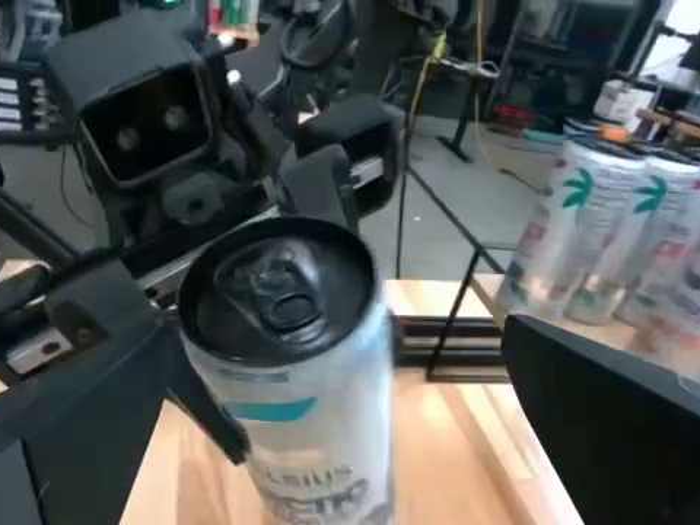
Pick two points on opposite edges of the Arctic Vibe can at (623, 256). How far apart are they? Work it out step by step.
Physical span ≈ 15.4 cm
Opposite edges: (593, 323), (672, 152)
Span in the image = √((672 − 593)² + (323 − 152)²) = 188 px
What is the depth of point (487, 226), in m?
3.042
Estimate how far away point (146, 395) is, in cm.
9.2
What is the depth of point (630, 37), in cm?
446.3
